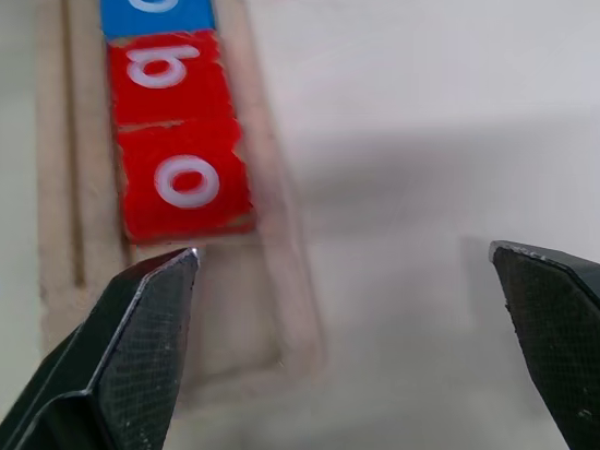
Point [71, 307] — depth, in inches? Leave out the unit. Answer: 3.9
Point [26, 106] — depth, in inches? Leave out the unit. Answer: 4.7
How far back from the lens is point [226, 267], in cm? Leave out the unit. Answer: 10.8
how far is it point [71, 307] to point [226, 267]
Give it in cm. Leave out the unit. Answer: 3.6
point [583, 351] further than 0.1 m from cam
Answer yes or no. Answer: no
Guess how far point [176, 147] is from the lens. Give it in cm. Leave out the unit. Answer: 11.0
